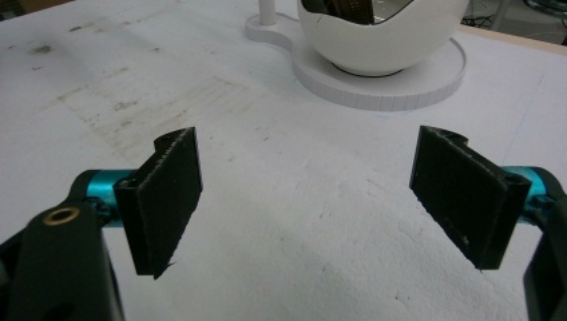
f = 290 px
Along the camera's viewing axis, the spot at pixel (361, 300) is 6 inches out.
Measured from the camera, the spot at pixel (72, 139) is 10 inches away.
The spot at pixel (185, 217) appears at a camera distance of 4 inches.
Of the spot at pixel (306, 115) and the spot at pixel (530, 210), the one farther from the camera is the spot at pixel (306, 115).
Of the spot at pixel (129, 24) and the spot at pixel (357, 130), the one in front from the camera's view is the spot at pixel (357, 130).
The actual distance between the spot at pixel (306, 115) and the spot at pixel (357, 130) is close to 2 inches.
